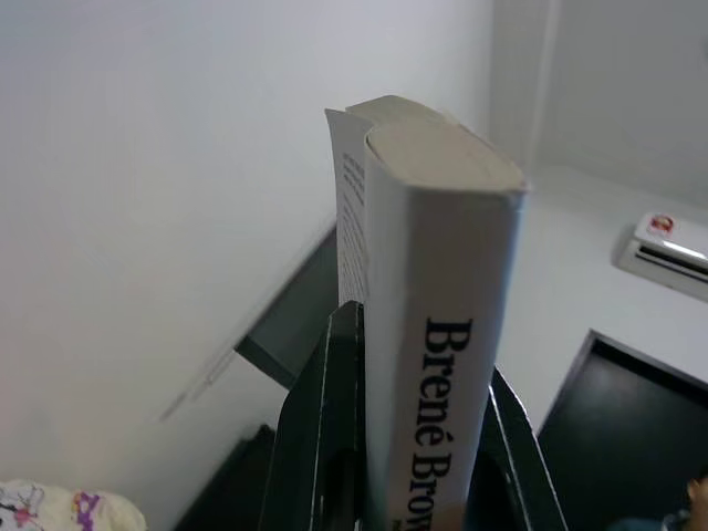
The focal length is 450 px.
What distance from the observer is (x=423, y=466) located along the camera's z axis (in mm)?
60

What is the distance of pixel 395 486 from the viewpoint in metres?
0.061

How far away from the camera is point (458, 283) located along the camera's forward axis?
0.055 m

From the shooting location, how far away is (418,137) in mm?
67

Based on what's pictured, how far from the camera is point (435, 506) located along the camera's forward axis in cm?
6.3

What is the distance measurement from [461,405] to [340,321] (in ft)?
0.099

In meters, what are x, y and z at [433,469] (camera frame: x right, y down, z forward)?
(0.010, 0.028, 0.061)

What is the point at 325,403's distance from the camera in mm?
68

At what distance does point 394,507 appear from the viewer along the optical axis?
0.062 m

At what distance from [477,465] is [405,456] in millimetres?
15

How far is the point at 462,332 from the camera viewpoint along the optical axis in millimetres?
56

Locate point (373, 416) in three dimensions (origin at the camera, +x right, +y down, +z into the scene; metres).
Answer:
(0.002, 0.021, 0.062)

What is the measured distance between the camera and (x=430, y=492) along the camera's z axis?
6.2cm

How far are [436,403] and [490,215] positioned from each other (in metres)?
0.025

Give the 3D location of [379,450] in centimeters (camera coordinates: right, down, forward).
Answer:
(0.3, 2.6, 6.1)

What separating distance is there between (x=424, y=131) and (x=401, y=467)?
4.9 centimetres
